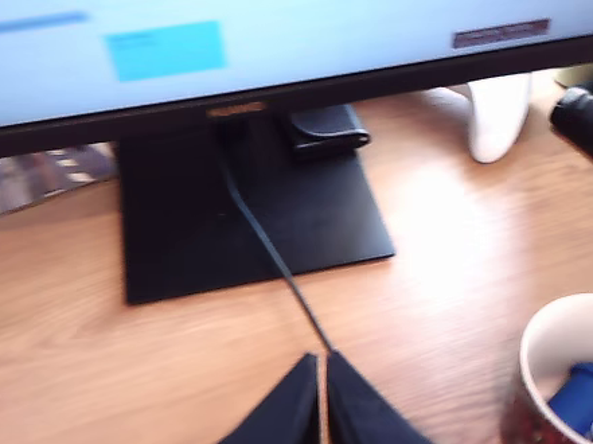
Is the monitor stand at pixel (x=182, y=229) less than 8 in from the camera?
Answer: No.
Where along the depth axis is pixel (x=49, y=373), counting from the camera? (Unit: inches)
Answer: 14.4 in.
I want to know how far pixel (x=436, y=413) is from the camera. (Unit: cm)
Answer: 34.1 cm.
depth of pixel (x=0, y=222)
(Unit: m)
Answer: 0.450 m.
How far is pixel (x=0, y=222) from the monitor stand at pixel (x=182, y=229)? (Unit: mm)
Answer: 138 mm.
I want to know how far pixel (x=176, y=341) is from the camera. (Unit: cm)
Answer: 37.8 cm.
